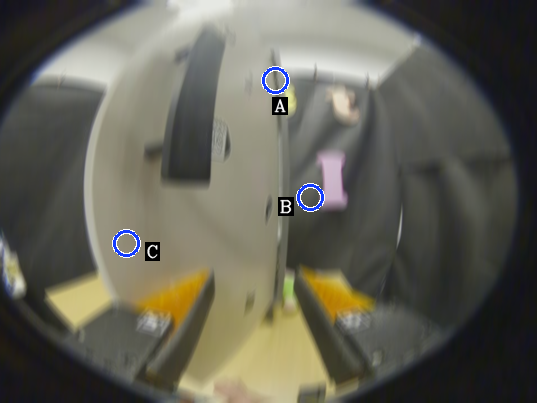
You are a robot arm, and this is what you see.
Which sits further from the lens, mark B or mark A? Mark B
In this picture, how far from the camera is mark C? About 0.086 m
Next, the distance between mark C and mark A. About 0.538 m
